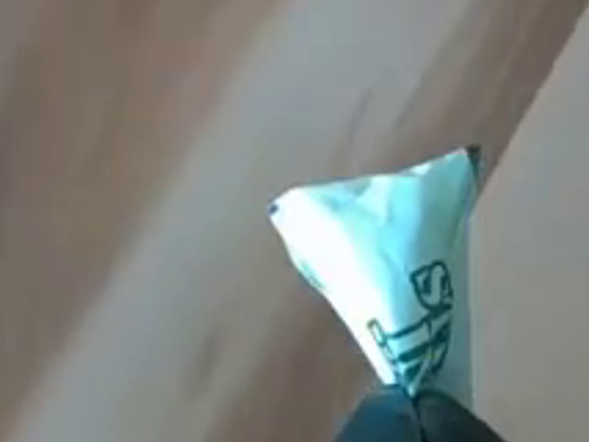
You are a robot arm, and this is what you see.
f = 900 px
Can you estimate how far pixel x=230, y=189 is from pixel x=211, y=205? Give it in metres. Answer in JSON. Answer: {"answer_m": 0.004}
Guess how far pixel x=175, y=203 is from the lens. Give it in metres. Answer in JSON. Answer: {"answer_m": 0.138}
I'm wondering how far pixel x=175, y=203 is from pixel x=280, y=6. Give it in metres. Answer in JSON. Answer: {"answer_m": 0.035}
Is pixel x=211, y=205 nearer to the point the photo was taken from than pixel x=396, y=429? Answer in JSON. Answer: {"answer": false}
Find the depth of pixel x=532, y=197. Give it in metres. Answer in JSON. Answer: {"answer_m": 0.148}
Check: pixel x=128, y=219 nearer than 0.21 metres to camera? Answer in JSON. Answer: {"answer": true}
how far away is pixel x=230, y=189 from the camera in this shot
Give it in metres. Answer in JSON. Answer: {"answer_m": 0.140}
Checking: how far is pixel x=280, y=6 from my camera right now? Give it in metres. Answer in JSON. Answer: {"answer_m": 0.144}
